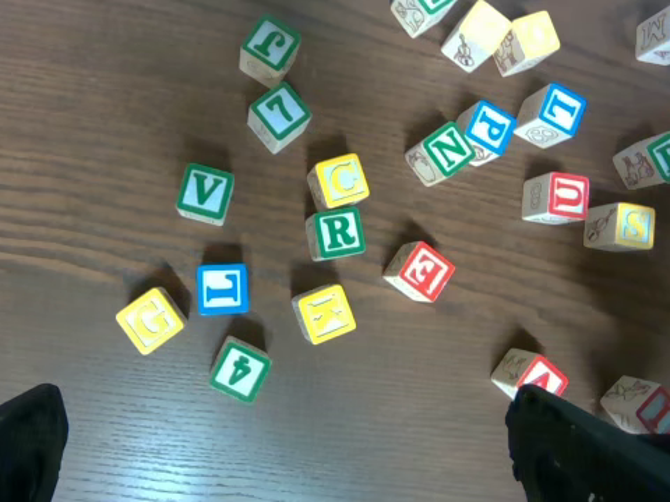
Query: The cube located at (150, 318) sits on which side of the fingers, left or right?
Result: Left.
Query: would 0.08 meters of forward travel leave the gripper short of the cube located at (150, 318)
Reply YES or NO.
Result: YES.
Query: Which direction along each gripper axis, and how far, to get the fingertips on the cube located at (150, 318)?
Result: Left by 0.079 meters / down by 0.083 meters / forward by 0.155 meters.
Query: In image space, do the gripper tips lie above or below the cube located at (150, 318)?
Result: Below.
